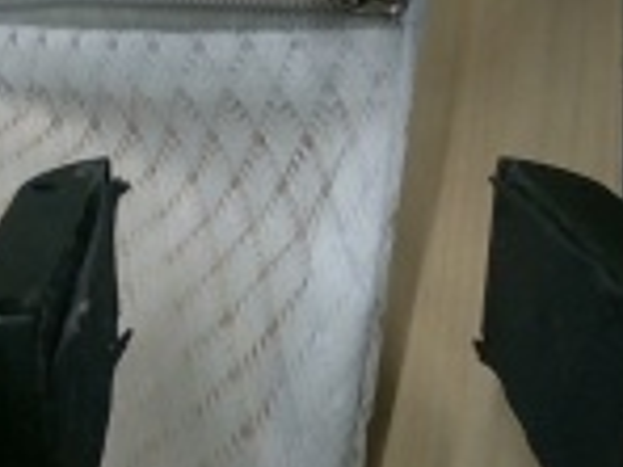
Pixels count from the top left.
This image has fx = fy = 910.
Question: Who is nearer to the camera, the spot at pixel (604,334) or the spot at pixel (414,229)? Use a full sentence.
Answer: Of the spot at pixel (604,334) and the spot at pixel (414,229), the one in front from the camera's view is the spot at pixel (604,334).

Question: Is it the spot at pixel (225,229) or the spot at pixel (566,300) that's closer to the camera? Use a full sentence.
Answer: Looking at the spot at pixel (225,229) and the spot at pixel (566,300), what sits nearer the lens is the spot at pixel (566,300).

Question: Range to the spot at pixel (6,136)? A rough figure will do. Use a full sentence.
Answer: The camera is separated from the spot at pixel (6,136) by 133mm.

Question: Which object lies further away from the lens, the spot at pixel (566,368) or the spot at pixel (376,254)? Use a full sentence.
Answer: Of the spot at pixel (566,368) and the spot at pixel (376,254), the one with the larger depth is the spot at pixel (376,254).

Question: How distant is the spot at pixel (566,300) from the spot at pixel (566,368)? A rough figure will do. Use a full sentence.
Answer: The Euclidean distance from the spot at pixel (566,368) to the spot at pixel (566,300) measures 6mm.

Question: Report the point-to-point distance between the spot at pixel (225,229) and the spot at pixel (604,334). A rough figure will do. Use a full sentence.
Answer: The segment joining the spot at pixel (225,229) and the spot at pixel (604,334) has a length of 64mm.

